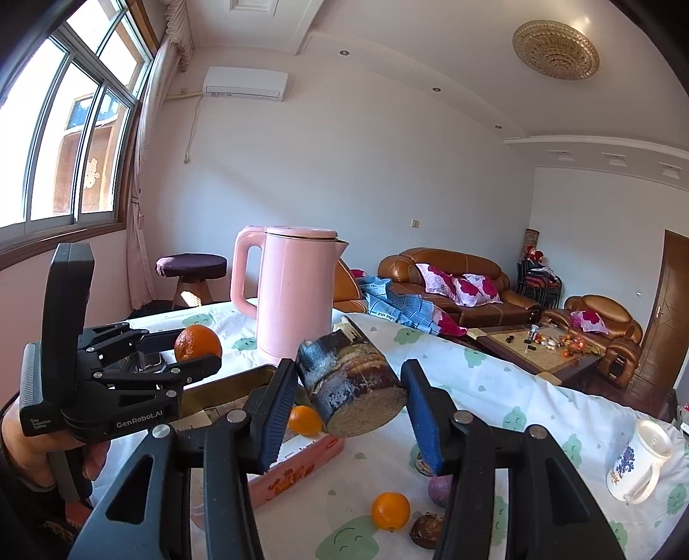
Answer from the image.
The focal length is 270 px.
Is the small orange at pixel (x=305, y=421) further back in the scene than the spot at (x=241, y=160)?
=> no
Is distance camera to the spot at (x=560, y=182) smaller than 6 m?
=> yes
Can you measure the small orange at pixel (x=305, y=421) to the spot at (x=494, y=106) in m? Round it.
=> 3.7
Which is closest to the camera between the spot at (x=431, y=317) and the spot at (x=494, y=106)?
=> spot at (x=431, y=317)
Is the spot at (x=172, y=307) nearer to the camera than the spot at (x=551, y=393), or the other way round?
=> spot at (x=551, y=393)
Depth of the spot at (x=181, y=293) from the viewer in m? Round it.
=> 1.8
